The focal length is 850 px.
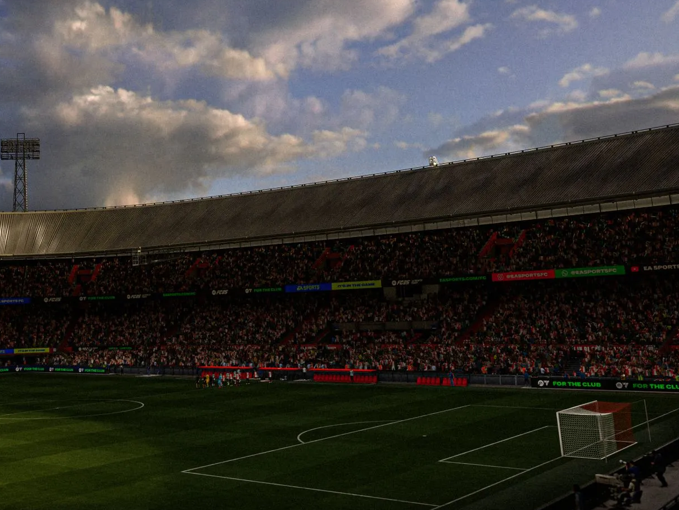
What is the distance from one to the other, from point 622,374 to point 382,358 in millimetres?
13380

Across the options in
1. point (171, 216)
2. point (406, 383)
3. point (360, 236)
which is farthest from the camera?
point (171, 216)

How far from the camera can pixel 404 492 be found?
24.2m

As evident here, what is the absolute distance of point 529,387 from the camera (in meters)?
44.7

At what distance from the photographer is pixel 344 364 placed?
169 feet

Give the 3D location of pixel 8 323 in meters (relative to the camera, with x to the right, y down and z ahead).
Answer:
(-28.81, 5.89, 70.48)

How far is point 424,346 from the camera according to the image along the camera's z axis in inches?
2107

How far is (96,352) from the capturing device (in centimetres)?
6395

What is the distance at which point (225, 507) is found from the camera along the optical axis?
894 inches

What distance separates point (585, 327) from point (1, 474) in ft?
111

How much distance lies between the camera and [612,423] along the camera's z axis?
28.8 meters

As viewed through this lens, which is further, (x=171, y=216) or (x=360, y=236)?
(x=171, y=216)

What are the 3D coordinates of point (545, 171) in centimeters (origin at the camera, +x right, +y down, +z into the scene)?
(1253, -577, 5789)

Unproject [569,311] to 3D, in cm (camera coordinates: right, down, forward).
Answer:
(1224, 270, 5242)

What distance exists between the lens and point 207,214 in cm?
7297

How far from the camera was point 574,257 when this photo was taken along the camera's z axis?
5306 cm

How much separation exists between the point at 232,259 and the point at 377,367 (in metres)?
21.4

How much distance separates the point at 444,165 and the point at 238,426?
34492 mm

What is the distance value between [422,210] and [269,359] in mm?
14854

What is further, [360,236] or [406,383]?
[360,236]

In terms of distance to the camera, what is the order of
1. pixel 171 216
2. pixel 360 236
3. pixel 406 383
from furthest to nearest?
pixel 171 216, pixel 360 236, pixel 406 383

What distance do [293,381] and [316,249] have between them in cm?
1584
